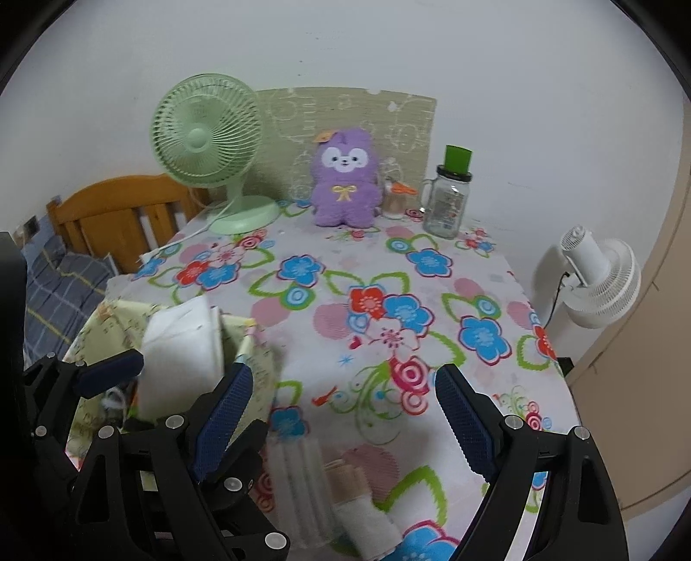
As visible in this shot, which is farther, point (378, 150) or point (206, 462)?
point (378, 150)

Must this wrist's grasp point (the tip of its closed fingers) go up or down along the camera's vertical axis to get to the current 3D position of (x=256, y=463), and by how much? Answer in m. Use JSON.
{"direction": "down", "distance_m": 0.036}

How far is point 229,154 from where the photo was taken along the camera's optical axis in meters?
0.366

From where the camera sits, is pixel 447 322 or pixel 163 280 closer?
pixel 447 322

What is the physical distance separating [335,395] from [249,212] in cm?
42.9

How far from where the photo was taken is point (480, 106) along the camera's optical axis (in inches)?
16.86

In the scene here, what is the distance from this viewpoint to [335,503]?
0.552 feet

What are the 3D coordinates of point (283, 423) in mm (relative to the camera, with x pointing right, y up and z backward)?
(-57, -122, -229)

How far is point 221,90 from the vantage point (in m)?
0.288

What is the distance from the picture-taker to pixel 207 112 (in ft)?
0.996

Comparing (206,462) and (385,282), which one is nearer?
(206,462)

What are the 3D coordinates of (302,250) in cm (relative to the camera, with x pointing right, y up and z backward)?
(-7.0, 7.9, -45.4)

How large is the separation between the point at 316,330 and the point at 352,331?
4.4 cm

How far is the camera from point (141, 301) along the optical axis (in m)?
0.337

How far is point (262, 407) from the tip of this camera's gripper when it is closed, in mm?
119

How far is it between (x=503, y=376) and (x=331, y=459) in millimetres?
220

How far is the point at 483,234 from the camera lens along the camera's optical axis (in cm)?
54.4

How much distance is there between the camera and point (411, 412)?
0.241 m

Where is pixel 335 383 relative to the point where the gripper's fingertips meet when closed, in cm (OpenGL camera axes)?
(-0.9, -5.5, -13.7)

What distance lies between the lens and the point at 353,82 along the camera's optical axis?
43.4cm

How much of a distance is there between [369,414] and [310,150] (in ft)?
1.828

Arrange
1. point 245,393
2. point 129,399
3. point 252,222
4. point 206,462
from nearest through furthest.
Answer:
point 206,462 → point 245,393 → point 129,399 → point 252,222

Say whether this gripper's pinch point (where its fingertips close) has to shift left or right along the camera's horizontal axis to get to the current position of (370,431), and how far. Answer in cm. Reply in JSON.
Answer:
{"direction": "right", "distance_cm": 2.5}

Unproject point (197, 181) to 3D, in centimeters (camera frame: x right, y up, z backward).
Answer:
(-26.3, 20.5, -39.5)

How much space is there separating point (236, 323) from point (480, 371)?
26.8cm

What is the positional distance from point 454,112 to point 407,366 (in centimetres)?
54.5

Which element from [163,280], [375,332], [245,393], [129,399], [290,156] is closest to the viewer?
[245,393]
